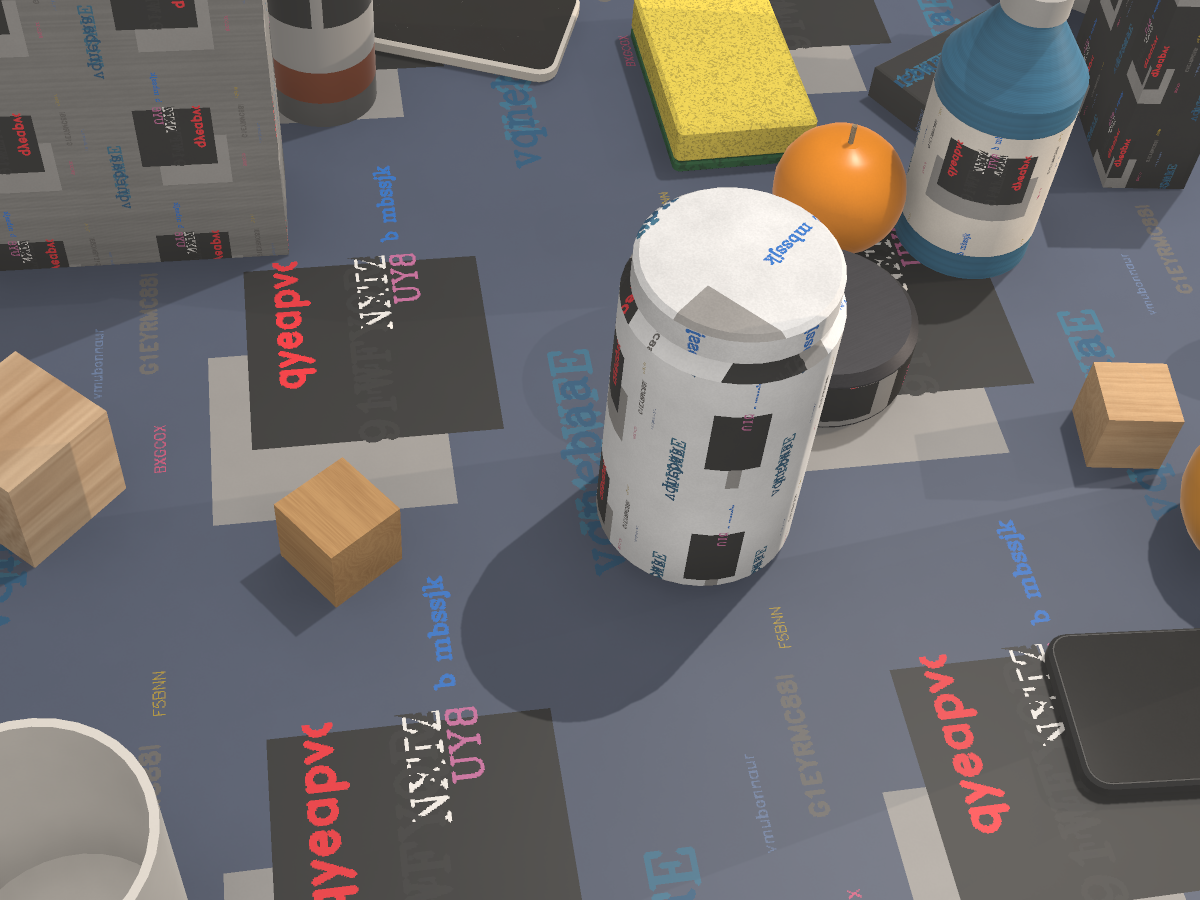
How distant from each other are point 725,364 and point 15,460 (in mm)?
274

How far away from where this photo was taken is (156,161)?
0.726 m

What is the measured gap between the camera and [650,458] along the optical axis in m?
0.625

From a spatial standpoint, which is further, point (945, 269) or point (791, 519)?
point (945, 269)

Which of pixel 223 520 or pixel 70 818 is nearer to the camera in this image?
pixel 70 818

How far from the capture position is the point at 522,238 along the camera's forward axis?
2.622 feet

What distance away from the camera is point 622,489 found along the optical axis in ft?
2.146

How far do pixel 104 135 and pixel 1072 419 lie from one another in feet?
1.444

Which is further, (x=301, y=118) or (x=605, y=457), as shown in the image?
(x=301, y=118)

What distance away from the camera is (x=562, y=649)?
0.660 meters

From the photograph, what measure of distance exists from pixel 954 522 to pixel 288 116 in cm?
38.6

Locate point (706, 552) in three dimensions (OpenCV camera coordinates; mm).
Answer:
(42, 40, 658)

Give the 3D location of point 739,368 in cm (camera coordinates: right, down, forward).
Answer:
(4.8, -2.8, 57.7)

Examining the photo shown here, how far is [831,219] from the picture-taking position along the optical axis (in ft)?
2.521

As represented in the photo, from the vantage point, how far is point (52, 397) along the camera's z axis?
0.657 meters

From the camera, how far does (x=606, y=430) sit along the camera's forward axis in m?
0.654

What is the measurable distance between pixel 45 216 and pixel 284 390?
0.132 metres
